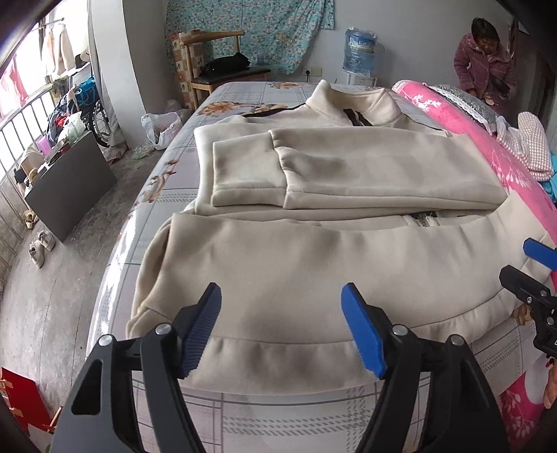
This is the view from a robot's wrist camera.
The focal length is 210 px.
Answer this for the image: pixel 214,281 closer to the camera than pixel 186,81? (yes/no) yes
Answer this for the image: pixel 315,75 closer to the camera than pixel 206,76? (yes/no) no
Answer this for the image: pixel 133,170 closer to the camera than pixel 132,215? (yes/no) no
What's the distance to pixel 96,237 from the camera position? Around 78.1 cm.
